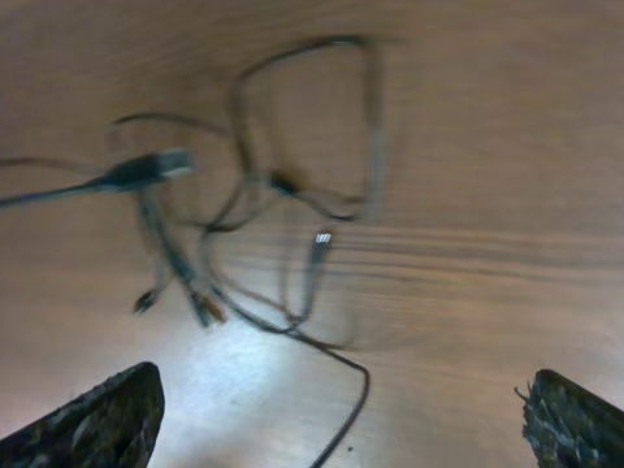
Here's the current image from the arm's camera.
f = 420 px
Find the distance between the spot at <125, 147> and the camera. Measure in mm. A rough figure will do.
Answer:
410 mm.
From the camera, how far is the spot at <1, 416> in mm? A rough figure will do.
Answer:
Approximately 737 mm.
From where this photo was taken, how far away is the spot at <300, 203> in mm? A rough figure will do.
Answer:
315 mm, roughly.
is the spot at <147, 21> behind the spot at <254, 29> depth-wise
Answer yes or no.
Answer:
yes
What's the distance from my viewpoint to the spot at <237, 343> in mm? A rough figure will do.
Answer:
About 388 mm from the camera.
At what distance from the camera does the spot at <203, 37> appear in mm? A rough figure will do.
Answer:
I'd estimate 330 mm.
Compute the norm of the vector from the spot at <147, 21> to the spot at <237, 343>. Measure in mm. A rough figure will do.
Answer:
They're about 284 mm apart.
Say how far the spot at <254, 29> is from the spot at <300, 203>. Measure in mm. A rough figure will do.
Answer:
Looks like 128 mm.
